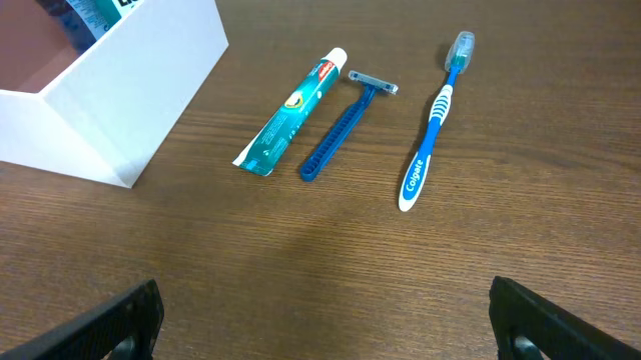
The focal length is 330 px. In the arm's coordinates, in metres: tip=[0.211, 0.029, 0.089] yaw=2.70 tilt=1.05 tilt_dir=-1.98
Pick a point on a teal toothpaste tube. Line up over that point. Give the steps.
Teal toothpaste tube: at (258, 158)
Spot straight below the gripper: (329, 350)
Offset right in the image ≈ -0.051 m
Offset up in the image ≈ 0.130 m
Image right, in the arm's axes = (cos(yaw), sin(yaw)) = (cos(2.70), sin(2.70)) = (-0.904, 0.427)
Image up, in the arm's axes = (-sin(yaw), cos(yaw)) = (-0.427, -0.904)
Move = offset right × image right + offset up × image up = -0.051 × (-0.904, 0.427) + 0.130 × (-0.427, -0.904) = (-0.009, -0.139) m
New position = tip + move = (0.211, 0.029) + (-0.009, -0.139) = (0.202, -0.110) m
Distance to move = √((-0.009)² + (-0.139)²) = 0.139 m
Lined up before moving (within 0.02 m)? 0.139 ≥ 0.02, so no
